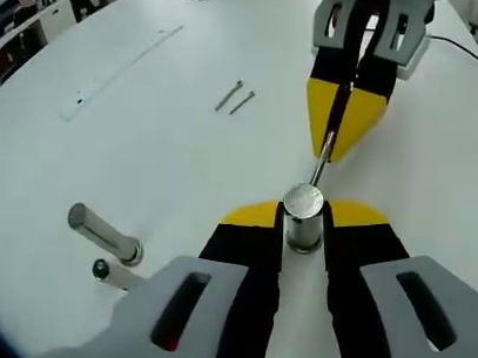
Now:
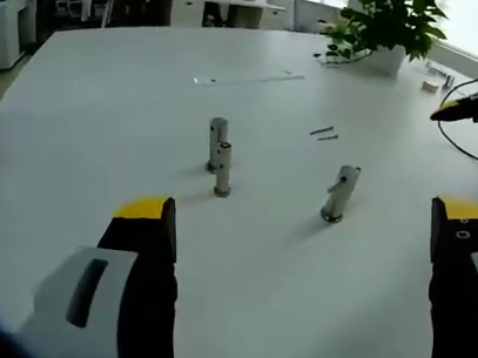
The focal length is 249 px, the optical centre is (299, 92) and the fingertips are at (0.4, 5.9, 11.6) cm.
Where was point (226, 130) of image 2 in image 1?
[92, 218]
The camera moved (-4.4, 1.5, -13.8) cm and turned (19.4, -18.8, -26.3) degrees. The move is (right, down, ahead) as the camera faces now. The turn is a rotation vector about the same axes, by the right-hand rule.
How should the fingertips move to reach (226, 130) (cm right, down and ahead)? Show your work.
In image 1: (92, 218)
Lens distortion: too large to triangulate
Estimated depth ≈ 25.5 cm
Right of the camera ≈ -7.8 cm
Down from the camera ≈ 4.0 cm
From the fingertips = (right, down, depth) - fingertips = (-7.8, 4.0, 25.5) - (0.4, 5.9, 11.6) = (-8.2, -1.9, 13.9) cm
If I closed now, would that point be between the fingertips? no
